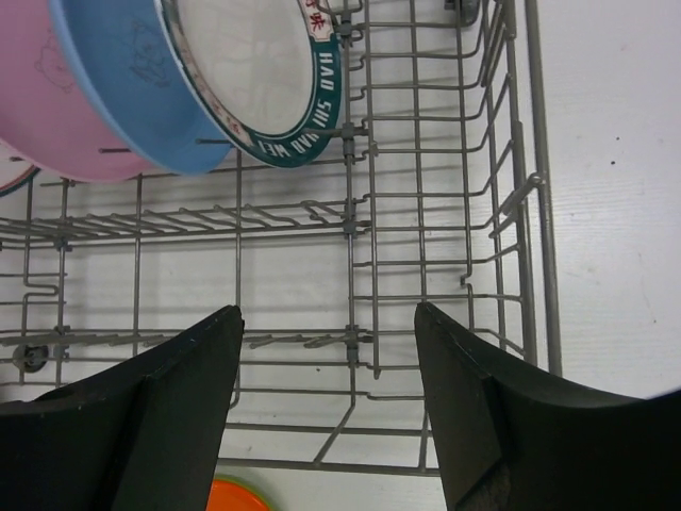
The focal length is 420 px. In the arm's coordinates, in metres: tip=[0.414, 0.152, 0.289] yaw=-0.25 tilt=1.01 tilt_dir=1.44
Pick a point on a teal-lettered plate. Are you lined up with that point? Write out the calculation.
Teal-lettered plate: at (259, 61)
Where the gripper would land if lowered straight down: (388, 311)
Gap right in the image ~ -0.084 m
Gap up in the image ~ 0.191 m
Image right, in the arm's axes = (cos(yaw), sin(yaw)) = (cos(-0.25), sin(-0.25)) = (0.969, -0.247)
Image up, in the arm's axes = (-sin(yaw), cos(yaw)) = (0.247, 0.969)
Move = gap right * image right + gap up * image up = -0.084 * (0.969, -0.247) + 0.191 * (0.247, 0.969) = (-0.034, 0.206) m
New position = tip + move = (0.414, 0.152) + (-0.034, 0.206) = (0.380, 0.358) m
Distance to move = sqrt((-0.034)**2 + 0.206**2) = 0.209 m
Lined up (within 0.02 m)? 0.209 >= 0.02, so no
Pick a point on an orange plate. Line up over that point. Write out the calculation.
Orange plate: at (230, 495)
Where the gripper would land if lowered straight down: (388, 311)
Gap right in the image ~ -0.156 m
Gap up in the image ~ -0.174 m
Image right, in the arm's axes = (cos(yaw), sin(yaw)) = (cos(-0.25), sin(-0.25)) = (0.969, -0.247)
Image up, in the arm's axes = (-sin(yaw), cos(yaw)) = (0.247, 0.969)
Move = gap right * image right + gap up * image up = -0.156 * (0.969, -0.247) + (-0.174) * (0.247, 0.969) = (-0.194, -0.130) m
New position = tip + move = (0.414, 0.152) + (-0.194, -0.130) = (0.220, 0.022) m
Distance to move = sqrt((-0.194)**2 + (-0.130)**2) = 0.234 m
Lined up to begin with (within 0.02 m)? 0.234 >= 0.02, so no
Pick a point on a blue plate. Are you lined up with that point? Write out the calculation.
Blue plate: at (117, 52)
Where the gripper would land if lowered straight down: (388, 311)
Gap right in the image ~ -0.170 m
Gap up in the image ~ 0.182 m
Image right, in the arm's axes = (cos(yaw), sin(yaw)) = (cos(-0.25), sin(-0.25)) = (0.969, -0.247)
Image up, in the arm's axes = (-sin(yaw), cos(yaw)) = (0.247, 0.969)
Move = gap right * image right + gap up * image up = -0.170 * (0.969, -0.247) + 0.182 * (0.247, 0.969) = (-0.120, 0.218) m
New position = tip + move = (0.414, 0.152) + (-0.120, 0.218) = (0.294, 0.370) m
Distance to move = sqrt((-0.120)**2 + 0.218**2) = 0.249 m
Lined up (within 0.02 m)? 0.249 >= 0.02, so no
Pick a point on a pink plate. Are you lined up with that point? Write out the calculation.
Pink plate: at (50, 125)
Where the gripper would land if lowered straight down: (388, 311)
Gap right in the image ~ -0.247 m
Gap up in the image ~ 0.147 m
Image right, in the arm's axes = (cos(yaw), sin(yaw)) = (cos(-0.25), sin(-0.25)) = (0.969, -0.247)
Image up, in the arm's axes = (-sin(yaw), cos(yaw)) = (0.247, 0.969)
Move = gap right * image right + gap up * image up = -0.247 * (0.969, -0.247) + 0.147 * (0.247, 0.969) = (-0.203, 0.203) m
New position = tip + move = (0.414, 0.152) + (-0.203, 0.203) = (0.211, 0.355) m
Distance to move = sqrt((-0.203)**2 + 0.203**2) = 0.287 m
Lined up (within 0.02 m)? 0.287 >= 0.02, so no
